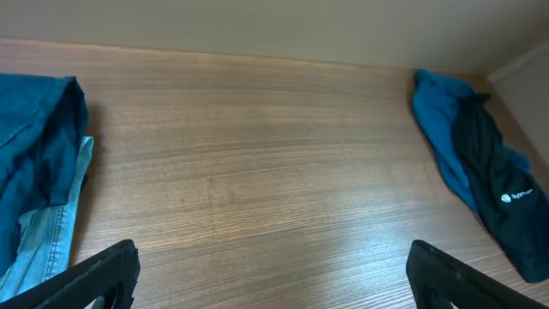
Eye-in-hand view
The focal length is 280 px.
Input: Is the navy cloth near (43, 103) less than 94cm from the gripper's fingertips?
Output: yes
